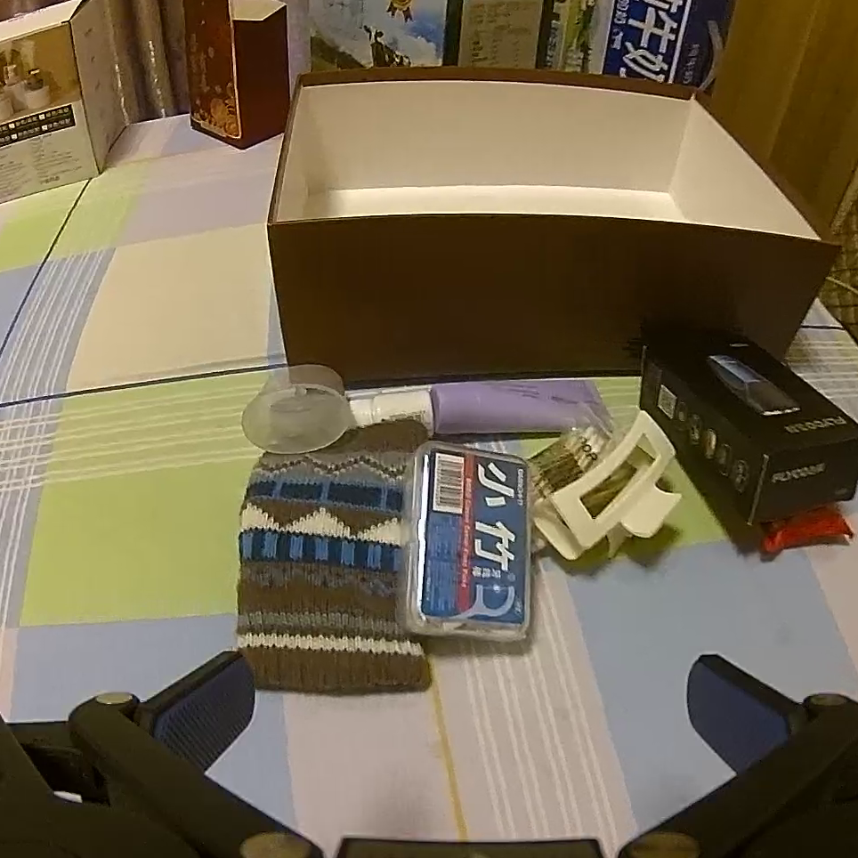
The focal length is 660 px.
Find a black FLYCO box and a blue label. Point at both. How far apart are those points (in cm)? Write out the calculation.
Black FLYCO box: pixel (756, 441), depth ≈ 30.2 cm
Blue label: pixel (474, 554), depth ≈ 28.7 cm
Gap in the image plane ≈ 14.7 cm
Depth gap = 30.2 - 28.7 = 1.5 cm
Total distance = √(gap in the image plane² + depth gap²) = √(14.7² + 1.5²) = 14.8 cm
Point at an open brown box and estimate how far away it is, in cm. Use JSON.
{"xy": [542, 307], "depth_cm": 37.0}
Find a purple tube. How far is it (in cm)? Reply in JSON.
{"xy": [497, 402], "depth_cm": 37.3}
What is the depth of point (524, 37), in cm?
51.5
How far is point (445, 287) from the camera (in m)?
0.348
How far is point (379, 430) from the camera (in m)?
0.336
